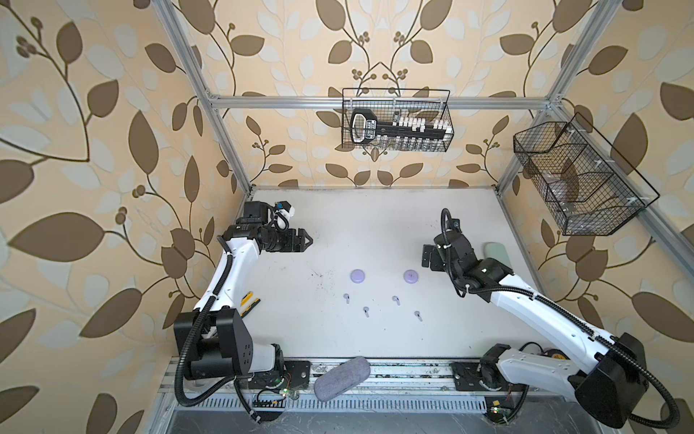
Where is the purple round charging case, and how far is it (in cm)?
(357, 276), 94.1 cm
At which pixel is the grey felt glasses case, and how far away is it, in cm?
(353, 371), 72.8 cm
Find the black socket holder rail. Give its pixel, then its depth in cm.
(366, 127), 84.9 cm
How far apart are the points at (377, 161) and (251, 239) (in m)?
0.717
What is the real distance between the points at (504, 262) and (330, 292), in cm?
63.7
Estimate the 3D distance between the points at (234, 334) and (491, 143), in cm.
109.9
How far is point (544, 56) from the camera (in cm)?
82.8
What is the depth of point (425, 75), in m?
0.873
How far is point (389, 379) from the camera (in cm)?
75.1
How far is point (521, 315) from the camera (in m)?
0.501
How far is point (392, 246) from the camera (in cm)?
104.7
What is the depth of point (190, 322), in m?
0.409
